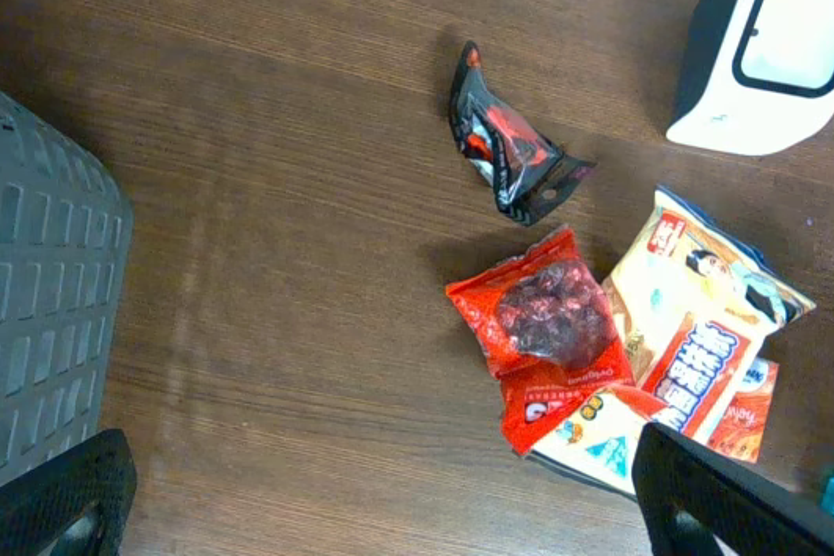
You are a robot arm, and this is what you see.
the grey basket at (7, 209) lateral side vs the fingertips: Left
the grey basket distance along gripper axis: 137 millimeters
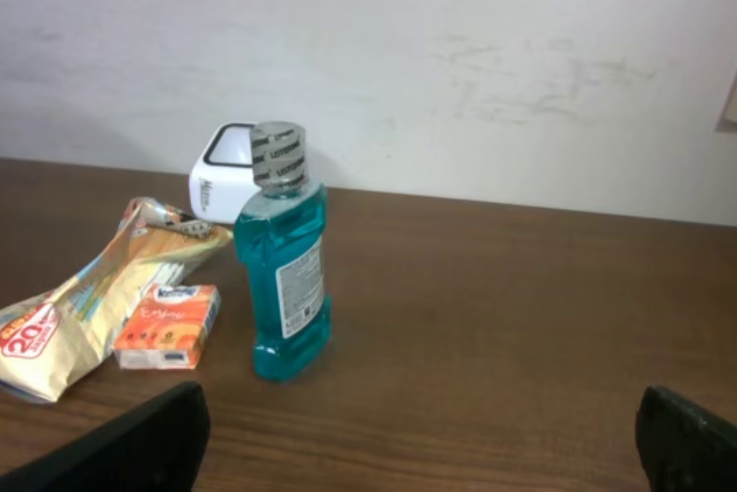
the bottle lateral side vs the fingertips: Left
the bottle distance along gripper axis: 171 millimeters
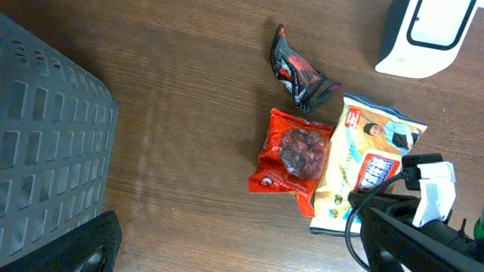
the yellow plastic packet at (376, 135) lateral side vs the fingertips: Right
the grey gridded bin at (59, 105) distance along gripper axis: 141 millimeters
